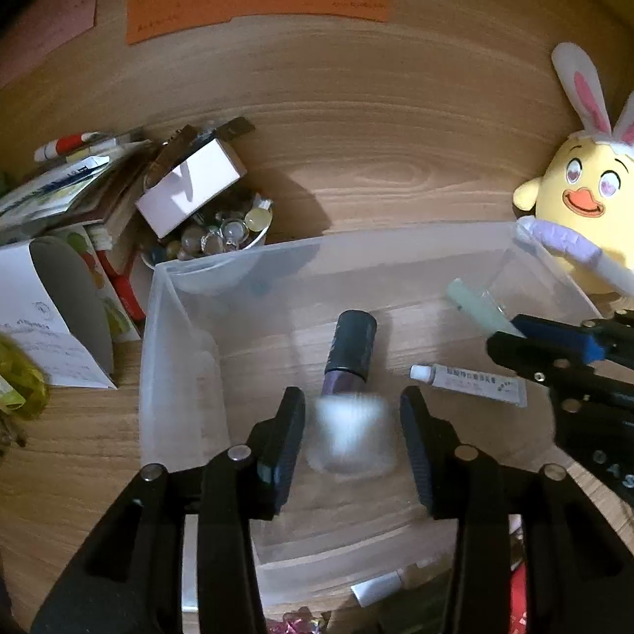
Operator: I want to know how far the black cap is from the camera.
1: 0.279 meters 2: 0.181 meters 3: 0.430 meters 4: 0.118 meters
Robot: 2
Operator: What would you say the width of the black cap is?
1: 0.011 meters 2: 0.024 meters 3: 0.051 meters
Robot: 2
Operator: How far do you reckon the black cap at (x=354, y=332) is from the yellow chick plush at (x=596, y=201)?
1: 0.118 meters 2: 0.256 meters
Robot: 2
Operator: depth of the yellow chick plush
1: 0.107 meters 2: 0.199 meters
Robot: 2
